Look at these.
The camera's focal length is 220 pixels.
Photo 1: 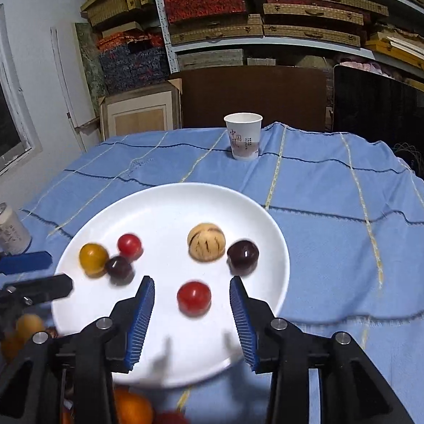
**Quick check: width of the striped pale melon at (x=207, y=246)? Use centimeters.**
4.1 centimeters

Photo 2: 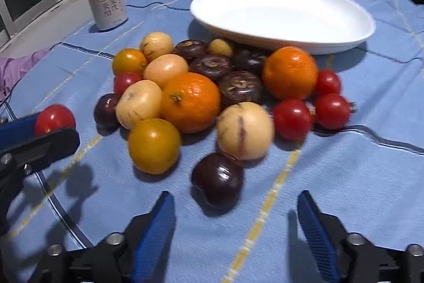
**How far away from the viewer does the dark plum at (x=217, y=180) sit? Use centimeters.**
12.3 centimeters

